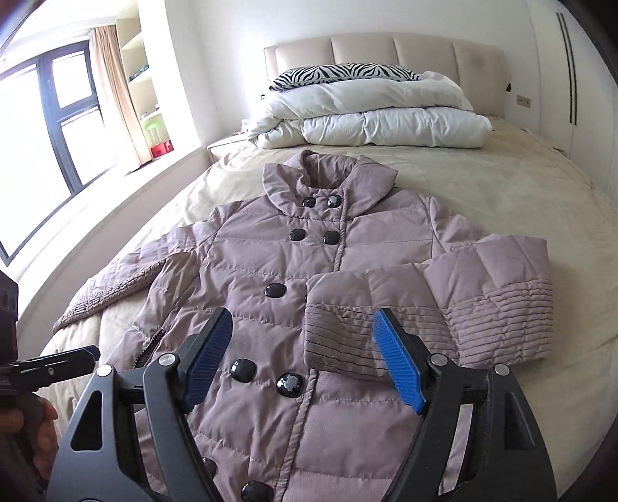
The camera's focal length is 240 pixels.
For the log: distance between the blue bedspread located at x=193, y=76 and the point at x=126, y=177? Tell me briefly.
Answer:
I can't spot any blue bedspread.
Locate the striped pillow with one point.
Answer:
x=340, y=73
how far away is the coat located at x=270, y=278 from the camera in this shot
Tell me briefly.
Answer:
Roughly 29.9 centimetres from the viewpoint.
camera to the point at x=477, y=235 longer than camera to the bed located at x=483, y=185? (yes/no)
Answer:
no
The point at x=386, y=416 further away than the folded duvet located at x=379, y=120? (yes/no)
Answer:
no
